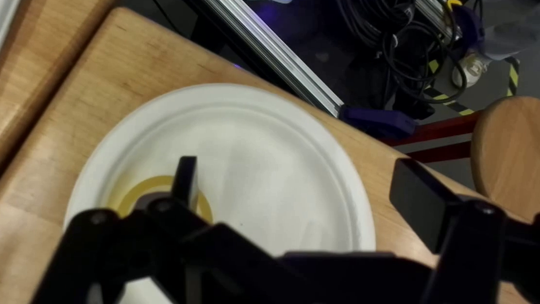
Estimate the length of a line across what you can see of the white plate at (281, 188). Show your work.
Physical size ≈ 14.1 cm
Edges: (97, 147), (361, 185)
Size in pixels = sqrt((361 - 97)^2 + (185 - 147)^2) = 267 px
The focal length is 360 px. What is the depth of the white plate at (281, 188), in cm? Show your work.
Distance from the camera = focal length * physical size / size in pixels = 360 * 14.1 / 267 = 19.0 cm
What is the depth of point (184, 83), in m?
0.210
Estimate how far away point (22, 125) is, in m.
0.186
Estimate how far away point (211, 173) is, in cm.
19.1
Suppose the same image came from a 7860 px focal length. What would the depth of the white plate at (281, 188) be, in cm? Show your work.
Distance from the camera = focal length * physical size / size in pixels = 7860 * 14.1 / 267 = 415.1 cm
